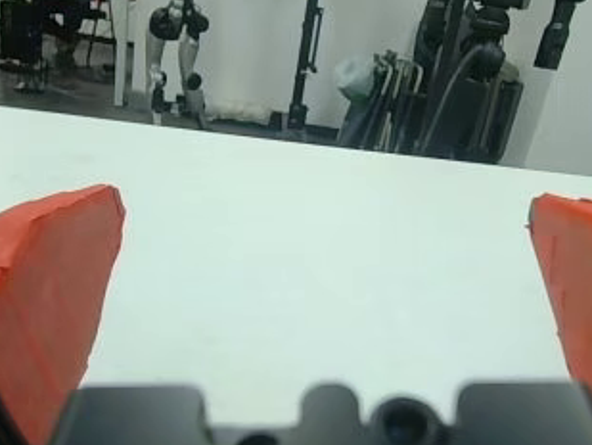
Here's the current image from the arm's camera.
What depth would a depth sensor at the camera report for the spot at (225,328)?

28.1 cm.

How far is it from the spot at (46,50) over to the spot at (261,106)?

Somewhere around 129.8 cm.

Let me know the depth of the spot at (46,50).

337.9 cm, roughly.

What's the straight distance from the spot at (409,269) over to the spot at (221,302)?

It's about 15.0 cm.

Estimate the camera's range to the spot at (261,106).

307.2 cm.

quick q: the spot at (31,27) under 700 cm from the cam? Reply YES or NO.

YES.

